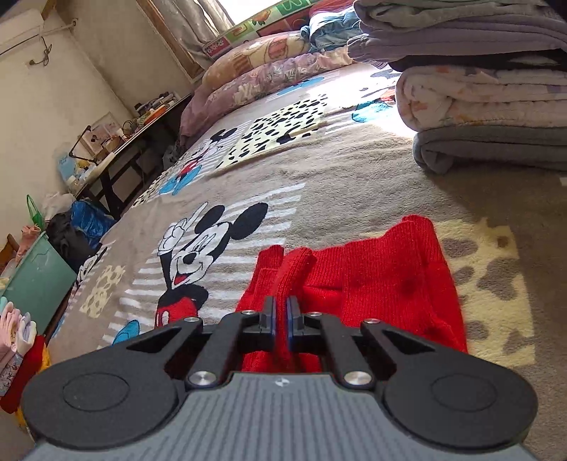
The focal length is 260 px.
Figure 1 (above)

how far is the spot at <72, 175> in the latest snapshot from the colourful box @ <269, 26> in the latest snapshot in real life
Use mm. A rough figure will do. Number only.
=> 1483
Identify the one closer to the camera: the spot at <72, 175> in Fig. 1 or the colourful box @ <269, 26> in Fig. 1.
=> colourful box @ <269, 26> in Fig. 1
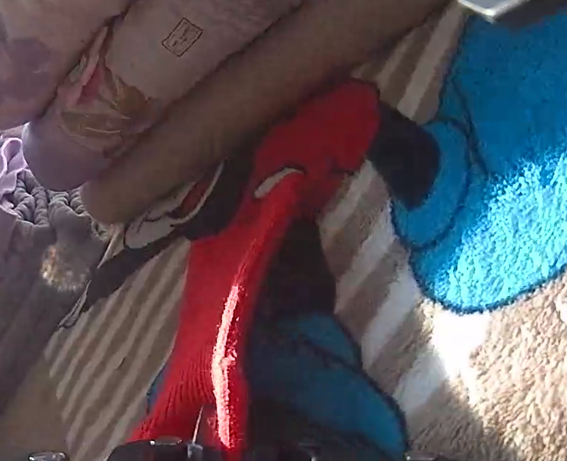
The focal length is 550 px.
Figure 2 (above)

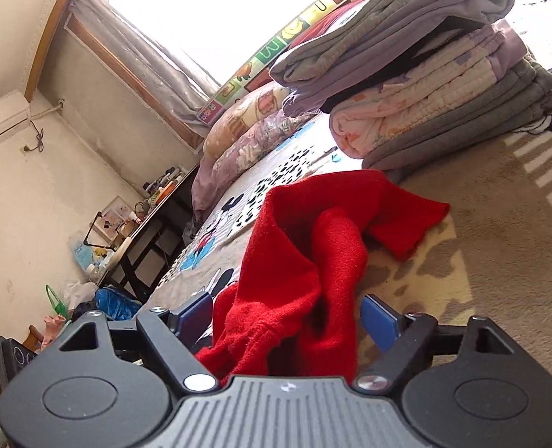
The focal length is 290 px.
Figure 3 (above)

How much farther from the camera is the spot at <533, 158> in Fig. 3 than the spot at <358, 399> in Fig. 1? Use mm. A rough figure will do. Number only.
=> 120
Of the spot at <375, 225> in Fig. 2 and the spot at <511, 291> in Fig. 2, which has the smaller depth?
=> spot at <511, 291> in Fig. 2
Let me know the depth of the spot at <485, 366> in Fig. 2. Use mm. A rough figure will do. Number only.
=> 89
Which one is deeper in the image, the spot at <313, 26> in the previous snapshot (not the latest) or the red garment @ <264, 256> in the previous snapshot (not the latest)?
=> spot at <313, 26> in the previous snapshot (not the latest)
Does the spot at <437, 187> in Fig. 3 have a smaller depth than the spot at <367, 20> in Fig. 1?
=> no
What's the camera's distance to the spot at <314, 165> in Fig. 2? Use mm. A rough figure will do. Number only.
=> 167
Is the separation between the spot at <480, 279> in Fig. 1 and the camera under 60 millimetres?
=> no
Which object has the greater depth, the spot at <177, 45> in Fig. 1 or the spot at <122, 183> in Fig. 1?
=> spot at <122, 183> in Fig. 1
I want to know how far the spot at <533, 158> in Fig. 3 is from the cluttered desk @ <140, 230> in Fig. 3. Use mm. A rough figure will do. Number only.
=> 1568
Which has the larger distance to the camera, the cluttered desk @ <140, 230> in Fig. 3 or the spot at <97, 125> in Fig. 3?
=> spot at <97, 125> in Fig. 3
